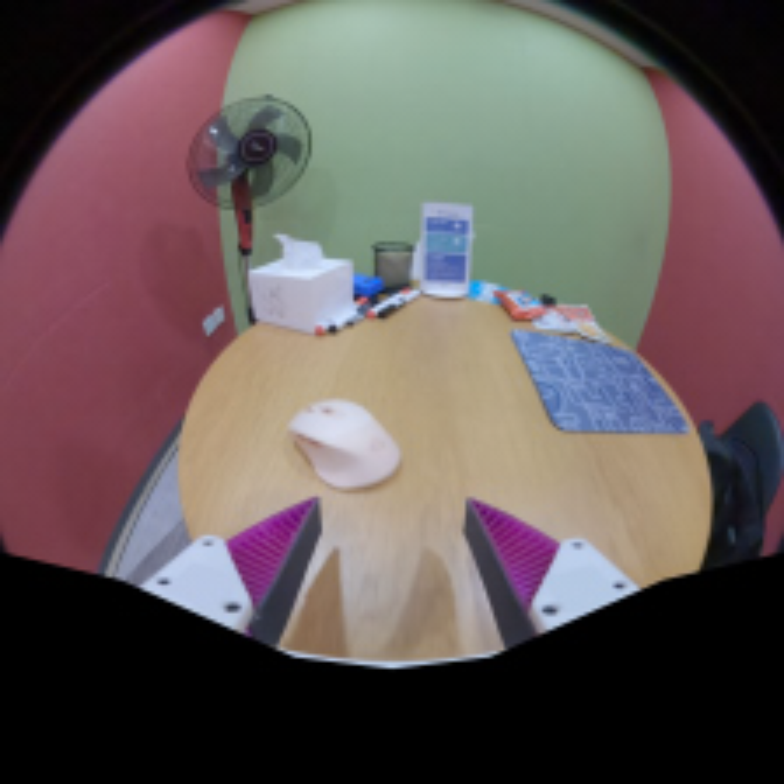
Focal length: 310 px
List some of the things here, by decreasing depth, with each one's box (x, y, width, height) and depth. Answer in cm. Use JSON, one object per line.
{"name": "black mesh pen holder", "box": [374, 242, 39, 48], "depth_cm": 57.2}
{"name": "orange snack packet", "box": [494, 290, 52, 32], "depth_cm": 55.1}
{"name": "white tissue box", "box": [248, 259, 106, 73], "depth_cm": 45.1}
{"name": "blue patterned mouse pad", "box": [511, 329, 179, 105], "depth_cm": 37.6}
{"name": "pale pink computer mouse", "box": [290, 399, 109, 91], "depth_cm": 24.0}

